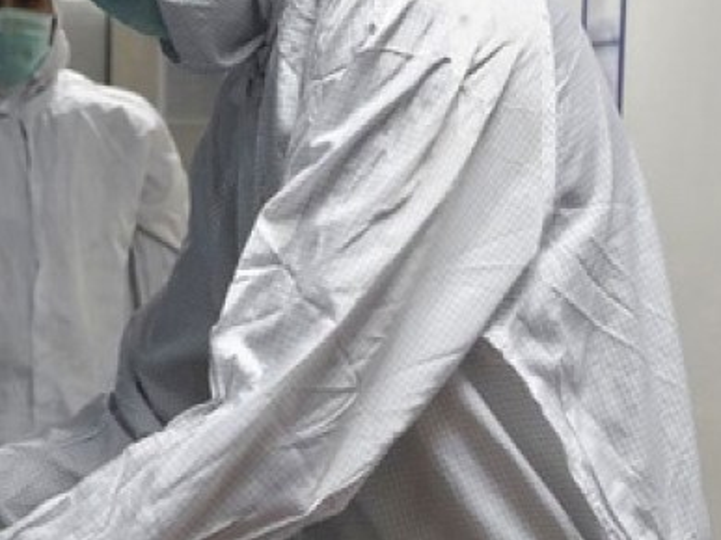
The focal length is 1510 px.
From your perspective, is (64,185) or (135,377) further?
(64,185)

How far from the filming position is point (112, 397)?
4.25 ft

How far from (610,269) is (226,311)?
0.29 meters

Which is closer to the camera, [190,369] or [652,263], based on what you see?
[652,263]

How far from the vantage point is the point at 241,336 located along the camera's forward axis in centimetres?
86

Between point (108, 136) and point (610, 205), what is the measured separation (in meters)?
1.89

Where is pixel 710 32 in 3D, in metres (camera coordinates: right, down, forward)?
(0.57, -0.39, 2.55)

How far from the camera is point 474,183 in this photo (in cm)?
92

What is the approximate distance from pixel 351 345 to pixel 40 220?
1.96 metres

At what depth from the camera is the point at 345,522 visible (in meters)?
1.02

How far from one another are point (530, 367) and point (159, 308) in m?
0.44

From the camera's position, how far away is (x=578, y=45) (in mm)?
1048

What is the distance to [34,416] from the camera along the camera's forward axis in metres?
2.70

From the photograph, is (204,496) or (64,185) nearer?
(204,496)

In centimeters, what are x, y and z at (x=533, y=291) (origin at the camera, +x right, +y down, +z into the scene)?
(11, 1, 97)

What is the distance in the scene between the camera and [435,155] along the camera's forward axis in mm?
879

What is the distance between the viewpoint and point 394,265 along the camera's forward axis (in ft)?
2.85

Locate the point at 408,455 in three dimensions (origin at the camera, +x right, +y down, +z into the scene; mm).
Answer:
(30, 118, 978)

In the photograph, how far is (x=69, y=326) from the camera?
2.69 meters

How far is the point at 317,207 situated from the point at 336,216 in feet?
0.06

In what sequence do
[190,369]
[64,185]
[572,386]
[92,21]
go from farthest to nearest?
[92,21] → [64,185] → [190,369] → [572,386]

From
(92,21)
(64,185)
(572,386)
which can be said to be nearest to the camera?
(572,386)

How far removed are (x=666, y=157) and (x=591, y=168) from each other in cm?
176
